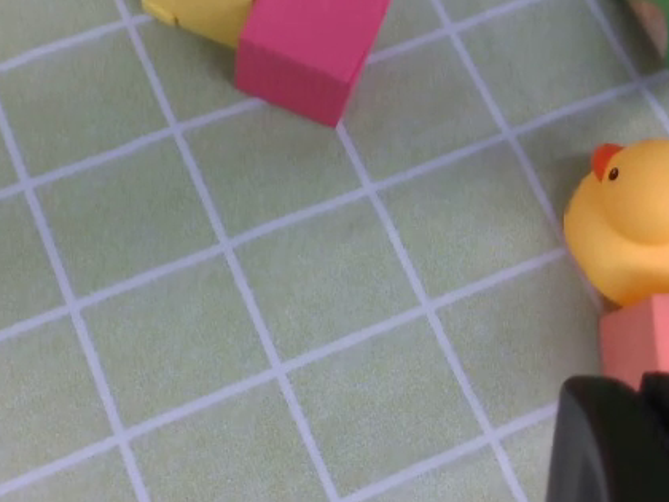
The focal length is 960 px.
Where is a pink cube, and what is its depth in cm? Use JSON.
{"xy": [320, 3], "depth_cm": 28.3}
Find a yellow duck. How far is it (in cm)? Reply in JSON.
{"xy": [650, 230], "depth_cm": 26.9}
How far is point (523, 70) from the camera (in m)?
0.322
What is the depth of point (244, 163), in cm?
30.6
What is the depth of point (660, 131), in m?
0.317
